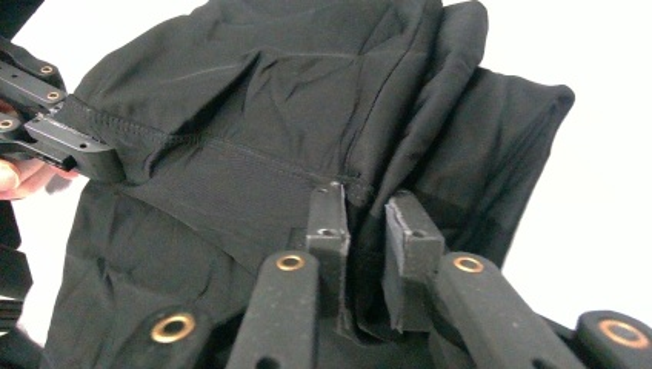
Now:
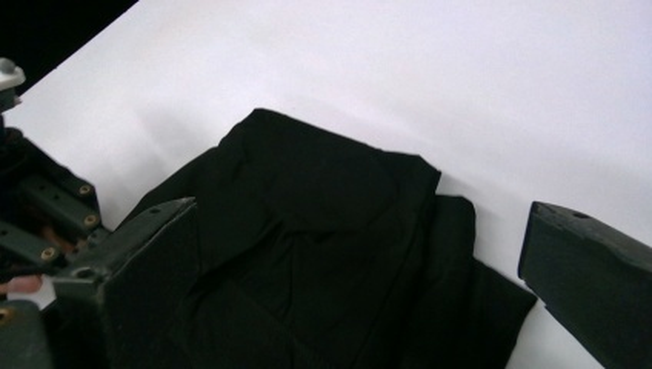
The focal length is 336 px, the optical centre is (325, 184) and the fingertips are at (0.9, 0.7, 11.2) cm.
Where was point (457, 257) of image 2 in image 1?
[467, 50]
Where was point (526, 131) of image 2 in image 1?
out of view
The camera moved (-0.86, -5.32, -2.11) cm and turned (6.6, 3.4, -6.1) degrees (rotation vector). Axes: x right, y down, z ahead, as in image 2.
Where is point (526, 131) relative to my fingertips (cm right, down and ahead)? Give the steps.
Match in image 1: out of view, so can't triangulate
Estimated depth ≈ 17.7 cm
Right of the camera = (x - centre x) * depth / focal length = (526 - 325) * 17.7 / 336 = 10.6 cm
Down from the camera = (y - centre y) * depth / focal length = (131 - 184) * 17.7 / 336 = -2.8 cm
Offset = (right, down, depth) - fingertips = (10.6, -2.8, 17.7) - (0.9, 0.7, 11.2) = (9.7, -3.5, 6.5) cm
Between the fingers? no
